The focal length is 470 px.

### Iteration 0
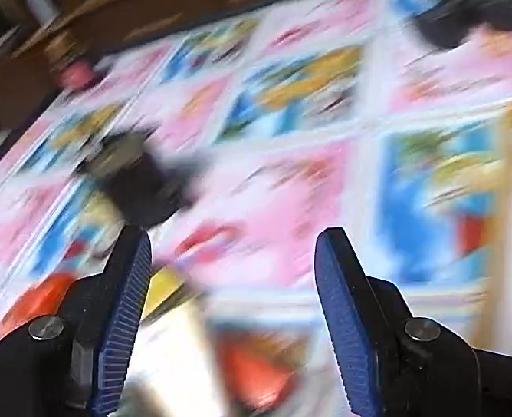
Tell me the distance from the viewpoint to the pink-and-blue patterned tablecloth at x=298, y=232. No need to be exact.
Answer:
29cm.

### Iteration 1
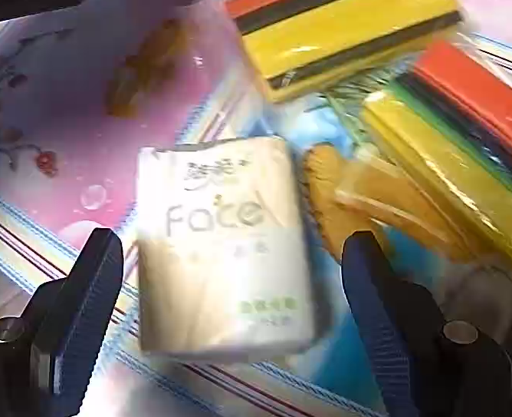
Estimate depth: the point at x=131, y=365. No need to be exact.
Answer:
14cm.
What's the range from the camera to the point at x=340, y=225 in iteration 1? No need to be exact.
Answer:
15cm.
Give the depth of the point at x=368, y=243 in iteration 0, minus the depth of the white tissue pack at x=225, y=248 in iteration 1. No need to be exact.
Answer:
15cm.
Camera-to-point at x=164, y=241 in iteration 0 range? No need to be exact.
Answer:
33cm.
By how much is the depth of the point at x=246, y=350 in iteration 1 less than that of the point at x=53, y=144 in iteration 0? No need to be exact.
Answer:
44cm.
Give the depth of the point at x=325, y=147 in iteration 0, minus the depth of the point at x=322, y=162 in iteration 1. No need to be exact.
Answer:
18cm.
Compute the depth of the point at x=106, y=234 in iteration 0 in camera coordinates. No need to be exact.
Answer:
37cm.
